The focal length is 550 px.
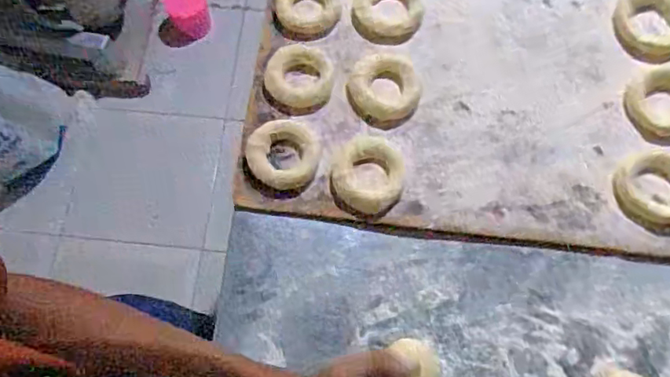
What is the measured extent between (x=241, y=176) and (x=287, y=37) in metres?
0.18

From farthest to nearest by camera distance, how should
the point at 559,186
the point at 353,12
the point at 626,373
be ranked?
the point at 353,12 > the point at 559,186 > the point at 626,373

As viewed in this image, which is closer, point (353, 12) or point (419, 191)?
point (419, 191)

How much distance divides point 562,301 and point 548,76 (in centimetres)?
24.8

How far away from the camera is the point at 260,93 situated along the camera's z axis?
61.1 cm

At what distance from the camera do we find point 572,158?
23.33 inches

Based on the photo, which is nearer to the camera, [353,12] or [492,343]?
[492,343]

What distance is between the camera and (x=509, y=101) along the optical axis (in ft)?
2.01

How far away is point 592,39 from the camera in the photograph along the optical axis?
2.099 ft

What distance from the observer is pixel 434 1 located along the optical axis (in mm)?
656

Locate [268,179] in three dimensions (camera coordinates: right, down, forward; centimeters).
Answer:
(-7.0, -0.9, 57.4)

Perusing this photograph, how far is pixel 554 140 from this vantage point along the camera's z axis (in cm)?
60.1

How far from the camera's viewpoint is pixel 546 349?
53.0cm

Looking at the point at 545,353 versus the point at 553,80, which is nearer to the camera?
the point at 545,353

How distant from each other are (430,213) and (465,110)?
12.5 centimetres

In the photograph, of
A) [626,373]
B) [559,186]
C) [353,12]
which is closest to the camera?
[626,373]

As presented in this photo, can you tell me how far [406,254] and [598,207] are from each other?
203mm

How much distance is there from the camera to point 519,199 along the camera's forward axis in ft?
1.90

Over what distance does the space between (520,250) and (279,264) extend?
244 millimetres

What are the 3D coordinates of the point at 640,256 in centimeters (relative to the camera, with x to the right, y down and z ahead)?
(30.3, 6.8, 56.2)

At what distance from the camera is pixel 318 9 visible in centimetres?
64.8

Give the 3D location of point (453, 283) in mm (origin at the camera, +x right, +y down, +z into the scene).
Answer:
(118, 95, 554)

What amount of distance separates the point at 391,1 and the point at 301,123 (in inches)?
7.43
